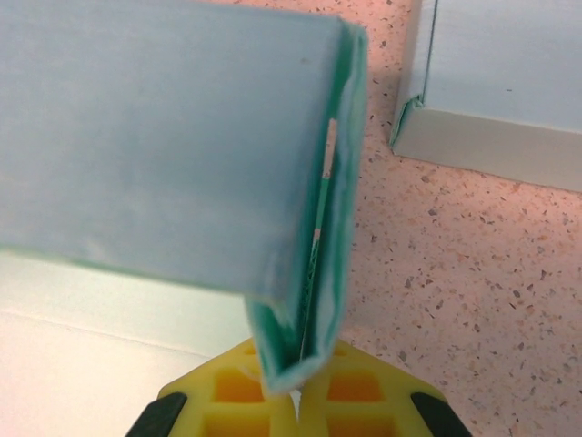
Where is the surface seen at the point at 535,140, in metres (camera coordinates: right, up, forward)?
(0.099, 0.033, 0.143)

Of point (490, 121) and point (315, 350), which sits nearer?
point (315, 350)

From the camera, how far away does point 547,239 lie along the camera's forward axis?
6.47 inches

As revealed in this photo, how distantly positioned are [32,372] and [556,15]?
0.275 m

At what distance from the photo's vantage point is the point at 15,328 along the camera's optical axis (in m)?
0.162

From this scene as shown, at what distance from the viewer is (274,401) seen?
0.205 ft

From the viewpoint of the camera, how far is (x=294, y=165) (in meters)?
0.075

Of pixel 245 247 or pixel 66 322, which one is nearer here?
pixel 245 247

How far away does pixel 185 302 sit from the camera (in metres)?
0.162

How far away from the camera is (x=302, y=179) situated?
7.4cm

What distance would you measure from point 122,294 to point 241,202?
0.122 metres

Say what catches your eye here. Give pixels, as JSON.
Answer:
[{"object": "doubled-over wall", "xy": [309, 273]}]

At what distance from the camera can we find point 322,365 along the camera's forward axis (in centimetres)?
7.2

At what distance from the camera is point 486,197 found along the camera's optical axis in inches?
6.76

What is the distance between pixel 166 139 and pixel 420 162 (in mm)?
136

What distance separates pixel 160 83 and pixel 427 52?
11.5 cm

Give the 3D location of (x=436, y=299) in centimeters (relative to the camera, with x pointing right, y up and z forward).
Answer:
(6.4, -3.4, 15.8)

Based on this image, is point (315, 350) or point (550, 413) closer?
point (315, 350)
